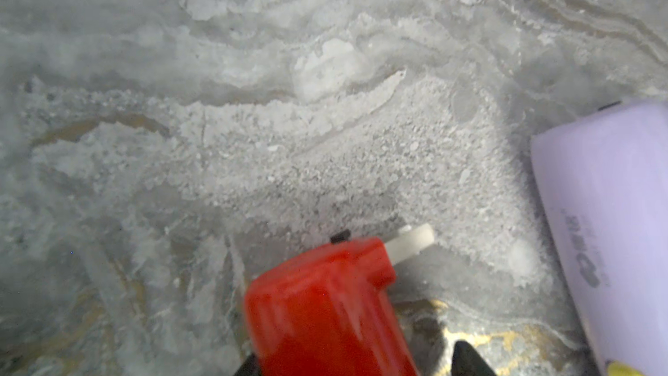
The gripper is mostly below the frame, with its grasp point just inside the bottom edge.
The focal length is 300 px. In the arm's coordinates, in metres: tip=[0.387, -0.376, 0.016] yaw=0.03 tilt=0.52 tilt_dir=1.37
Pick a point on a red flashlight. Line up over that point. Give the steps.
Red flashlight: at (326, 335)
Spot straight below the gripper: (367, 359)
Offset right in the picture: about -0.013 m
Offset up in the picture: about 0.016 m
Picture right, in the arm's axes = (cos(yaw), sin(yaw)) = (cos(0.03), sin(0.03)) = (1.000, 0.030)
Picture up, in the arm's axes = (-sin(yaw), cos(yaw)) = (-0.030, 1.000)
Move = offset right * picture right + offset up * picture up = -0.013 * (1.000, 0.030) + 0.016 * (-0.030, 1.000) = (-0.013, 0.016) m
Target = tip + move = (0.387, -0.376) + (-0.013, 0.016) = (0.374, -0.360) m
Distance to move = sqrt((-0.013)^2 + 0.016^2) = 0.021 m
Lined up before moving (within 0.02 m)? 0.021 >= 0.02, so no
